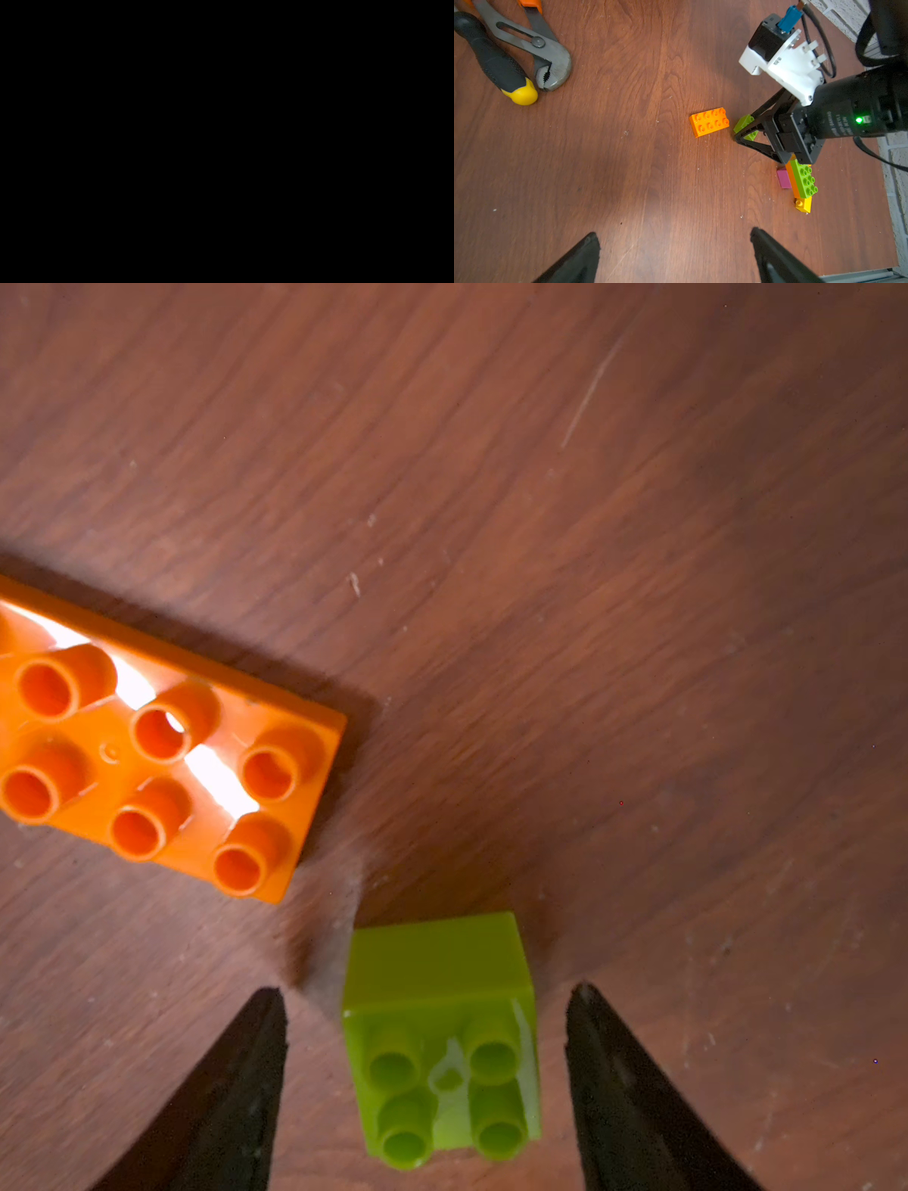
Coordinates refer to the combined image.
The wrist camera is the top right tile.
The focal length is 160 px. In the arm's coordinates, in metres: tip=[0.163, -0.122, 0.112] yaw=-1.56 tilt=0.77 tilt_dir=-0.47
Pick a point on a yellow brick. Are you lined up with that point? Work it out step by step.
Yellow brick: pixel (803, 205)
Going straight down, the gripper lands at: (639, 207)
Error right in the image ≈ 0.303 m
Error up in the image ≈ -0.013 m
Image right, in the arm's axes = (cos(yaw), sin(yaw)) = (cos(-1.56), sin(-1.56)) = (0.011, -1.000)
Image up, in the arm's axes = (-sin(yaw), cos(yaw)) = (1.000, 0.011)
Move = error right × image right + error up × image up = 0.303 × (0.011, -1.000) + (-0.013) × (1.000, 0.011) = (-0.010, -0.303) m
Goal = tip + move = (0.163, -0.122) + (-0.010, -0.303) = (0.153, -0.425) m
Distance to move = √((-0.010)² + (-0.303)²) = 0.303 m
Lined up (within 0.02 m)? 0.303 ≥ 0.02, so no
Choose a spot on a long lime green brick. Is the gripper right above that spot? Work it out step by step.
Long lime green brick: pixel (803, 179)
Going straight down, the gripper lands at: (639, 207)
Error right in the image ≈ 0.286 m
Error up in the image ≈ 0.030 m
Image right, in the arm's axes = (cos(yaw), sin(yaw)) = (cos(-1.56), sin(-1.56)) = (0.011, -1.000)
Image up, in the arm's axes = (-sin(yaw), cos(yaw)) = (1.000, 0.011)
Move = error right × image right + error up × image up = 0.286 × (0.011, -1.000) + 0.030 × (1.000, 0.011) = (0.033, -0.286) m
Goal = tip + move = (0.163, -0.122) + (0.033, -0.286) = (0.196, -0.408) m
Distance to move = √(0.033² + (-0.286)²) = 0.288 m
Lined up (within 0.02 m)? 0.288 ≥ 0.02, so no
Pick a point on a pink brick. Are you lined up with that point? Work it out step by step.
Pink brick: pixel (783, 179)
Going straight down, the gripper lands at: (639, 207)
Error right in the image ≈ 0.263 m
Error up in the image ≈ 0.031 m
Image right, in the arm's axes = (cos(yaw), sin(yaw)) = (cos(-1.56), sin(-1.56)) = (0.011, -1.000)
Image up, in the arm's axes = (-sin(yaw), cos(yaw)) = (1.000, 0.011)
Move = error right × image right + error up × image up = 0.263 × (0.011, -1.000) + 0.031 × (1.000, 0.011) = (0.034, -0.263) m
Goal = tip + move = (0.163, -0.122) + (0.034, -0.263) = (0.197, -0.385) m
Distance to move = √(0.034² + (-0.263)²) = 0.265 m
Lined up (within 0.02 m)? 0.265 ≥ 0.02, so no
